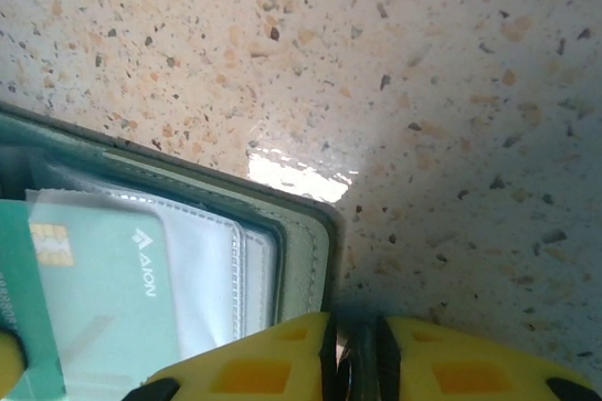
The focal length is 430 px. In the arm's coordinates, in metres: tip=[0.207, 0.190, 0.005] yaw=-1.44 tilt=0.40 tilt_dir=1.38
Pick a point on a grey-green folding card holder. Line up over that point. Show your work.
Grey-green folding card holder: pixel (303, 225)
Where the gripper would land: (359, 333)
Gap right in the picture ≈ -0.012 m
Gap up in the picture ≈ 0.025 m
Picture right, in the arm's axes = (cos(yaw), sin(yaw)) = (cos(-1.44), sin(-1.44)) = (0.130, -0.991)
Picture up, in the arm's axes = (-sin(yaw), cos(yaw)) = (0.991, 0.130)
Move = gap right × picture right + gap up × picture up = -0.012 × (0.130, -0.991) + 0.025 × (0.991, 0.130) = (0.023, 0.015) m
New position = tip + move = (0.207, 0.190) + (0.023, 0.015) = (0.230, 0.205) m
Distance to move = √(0.023² + 0.015²) = 0.027 m
Lined up before moving (within 0.02 m)? 0.027 ≥ 0.02, so no
